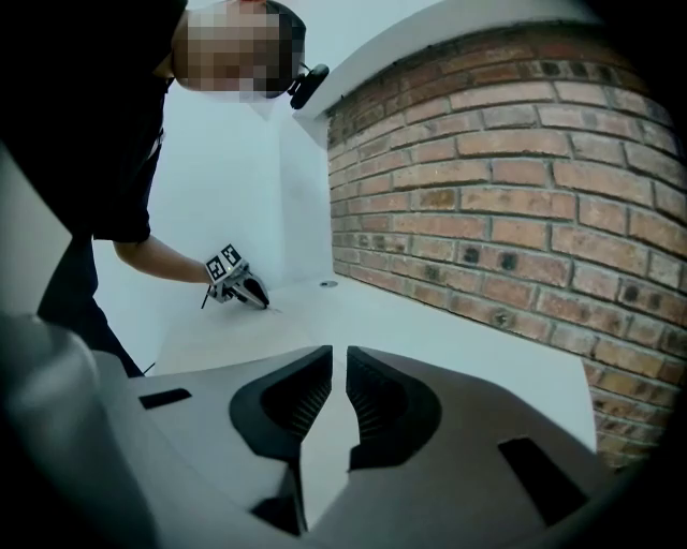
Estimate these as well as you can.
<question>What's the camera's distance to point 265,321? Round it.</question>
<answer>Around 15 in</answer>
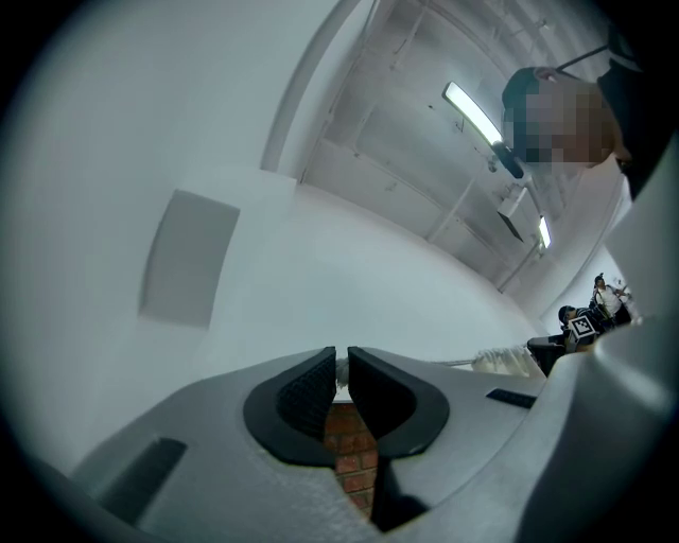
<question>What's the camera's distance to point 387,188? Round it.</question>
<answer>Around 63 in</answer>
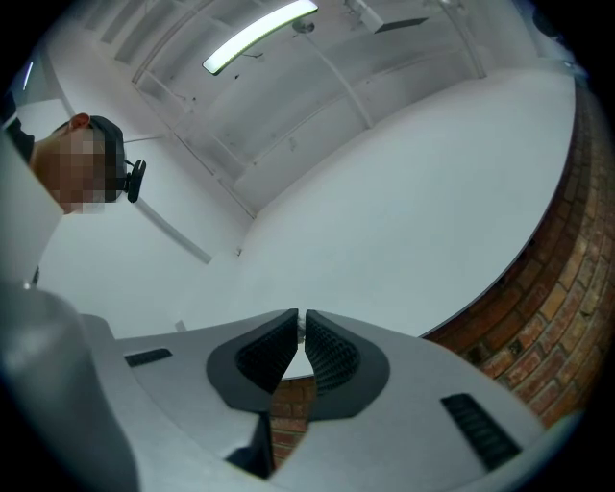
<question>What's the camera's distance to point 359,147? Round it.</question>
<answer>Around 42 in</answer>
